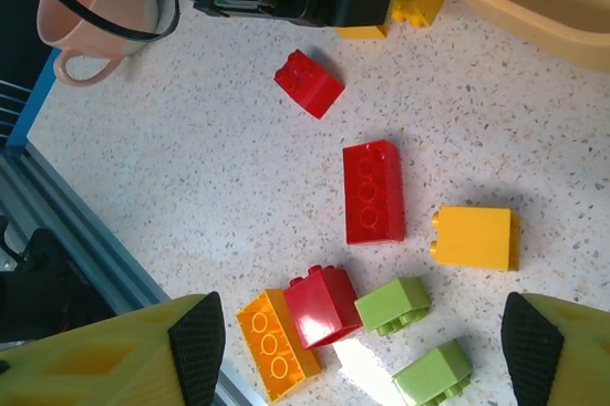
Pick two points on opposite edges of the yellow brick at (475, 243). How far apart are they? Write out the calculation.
Physical span ~ 3.0 cm
Edge pixels: (473, 267), (478, 208)
Span in pixels = sqrt((478 - 473)**2 + (267 - 208)**2) = 59 px
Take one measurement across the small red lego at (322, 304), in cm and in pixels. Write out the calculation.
Physical span ~ 4.2 cm
Edge pixels: (291, 316), (354, 292)
Span in pixels = sqrt((354 - 291)**2 + (316 - 292)**2) = 67 px
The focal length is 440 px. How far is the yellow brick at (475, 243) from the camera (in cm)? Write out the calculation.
Distance = focal length * physical span / span in pixels = 440 * 3.0 / 59 = 22.4 cm
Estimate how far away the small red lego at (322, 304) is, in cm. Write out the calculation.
Distance = focal length * physical span / span in pixels = 440 * 4.2 / 67 = 27.6 cm
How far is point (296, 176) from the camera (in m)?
0.33
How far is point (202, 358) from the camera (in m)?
0.08
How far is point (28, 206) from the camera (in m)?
0.52
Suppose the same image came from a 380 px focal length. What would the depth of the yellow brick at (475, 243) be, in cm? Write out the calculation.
Distance = focal length * physical span / span in pixels = 380 * 3.0 / 59 = 19.3 cm
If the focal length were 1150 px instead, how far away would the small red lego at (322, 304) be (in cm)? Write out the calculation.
Distance = focal length * physical span / span in pixels = 1150 * 4.2 / 67 = 72.1 cm
